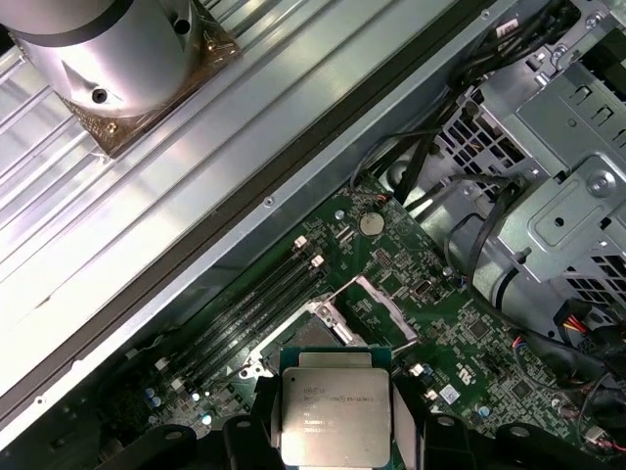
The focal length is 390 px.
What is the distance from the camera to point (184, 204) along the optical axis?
0.359 meters

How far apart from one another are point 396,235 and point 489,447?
231 millimetres

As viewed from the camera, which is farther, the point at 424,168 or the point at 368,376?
the point at 424,168

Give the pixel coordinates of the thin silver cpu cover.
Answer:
(394, 311)

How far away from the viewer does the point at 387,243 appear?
0.324 m

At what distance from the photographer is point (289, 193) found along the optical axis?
179 mm

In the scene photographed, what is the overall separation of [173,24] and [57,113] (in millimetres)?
146

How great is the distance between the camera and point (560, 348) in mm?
295

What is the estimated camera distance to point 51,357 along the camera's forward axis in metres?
0.173

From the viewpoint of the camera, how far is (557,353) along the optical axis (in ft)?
1.067

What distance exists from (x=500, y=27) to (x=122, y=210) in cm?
33.6

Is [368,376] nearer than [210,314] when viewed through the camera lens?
Yes

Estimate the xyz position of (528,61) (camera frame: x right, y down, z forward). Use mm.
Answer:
(140, -116, 248)

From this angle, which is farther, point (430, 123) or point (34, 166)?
point (34, 166)

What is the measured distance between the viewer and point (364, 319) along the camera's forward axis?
12.56 inches

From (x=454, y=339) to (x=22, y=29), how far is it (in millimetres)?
386

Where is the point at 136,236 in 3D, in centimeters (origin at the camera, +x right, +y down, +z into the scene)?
(-16.4, -0.4, 35.7)

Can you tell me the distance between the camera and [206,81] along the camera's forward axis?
367mm
